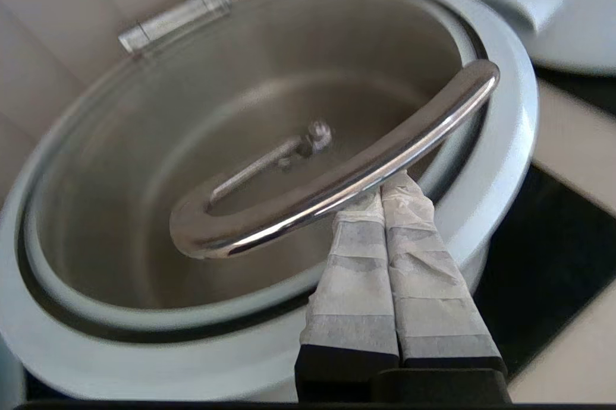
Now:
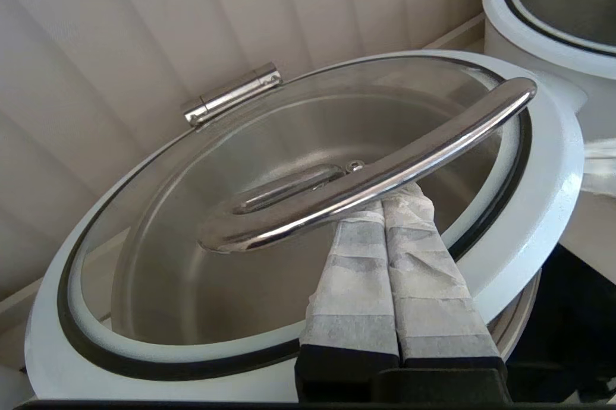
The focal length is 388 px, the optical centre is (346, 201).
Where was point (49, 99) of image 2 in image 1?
out of view
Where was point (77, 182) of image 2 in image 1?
[3, 120]
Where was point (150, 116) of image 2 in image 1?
[80, 42]
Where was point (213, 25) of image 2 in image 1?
out of view
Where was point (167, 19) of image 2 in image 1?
out of view
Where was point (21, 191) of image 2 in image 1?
out of view
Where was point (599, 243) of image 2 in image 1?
[573, 161]
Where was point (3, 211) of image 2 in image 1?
out of view
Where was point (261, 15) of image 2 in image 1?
out of view
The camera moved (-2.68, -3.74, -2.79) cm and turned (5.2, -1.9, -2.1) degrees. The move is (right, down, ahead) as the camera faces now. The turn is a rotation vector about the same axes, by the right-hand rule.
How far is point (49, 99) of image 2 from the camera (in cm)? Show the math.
Same point in image 1: out of view, so can't triangulate
Depth: about 37.7 cm
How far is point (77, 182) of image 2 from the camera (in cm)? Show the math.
Same point in image 1: (3, 120)
Lens distortion: small
With the camera's turn undone = (3, 120) rotated by (-5.2, 1.9, 2.1) degrees = (33, 146)
Shift in x = 33 - 77 = -44 px
Pixels from centre = 33 - 346 = -313 px
Depth = (focal length * move right - pixels from centre * move ahead) / shift = (388 * (-2.68) - (-313) * (-2.79)) / (-44) = (-1039.84 - 873.27) / (-44) = -1913.11 / (-44) = 43.5 cm
